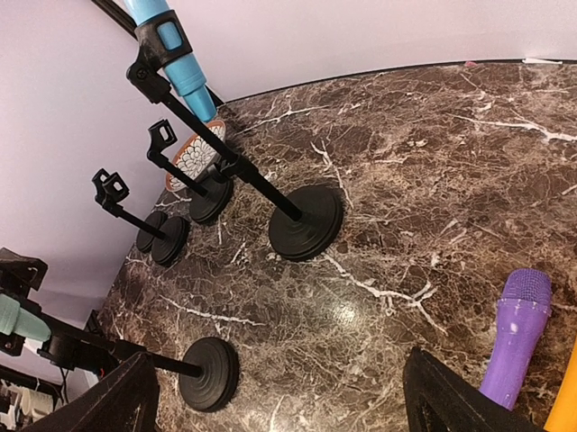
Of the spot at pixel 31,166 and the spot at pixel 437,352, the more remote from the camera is the spot at pixel 31,166.
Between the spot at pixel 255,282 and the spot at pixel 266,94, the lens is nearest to the spot at pixel 255,282.
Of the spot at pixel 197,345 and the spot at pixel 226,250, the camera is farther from the spot at pixel 226,250.
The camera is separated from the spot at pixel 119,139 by 74.2 cm.
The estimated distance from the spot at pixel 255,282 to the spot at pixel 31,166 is 64.1 cm.
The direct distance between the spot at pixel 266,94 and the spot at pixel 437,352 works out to 65.7 cm.
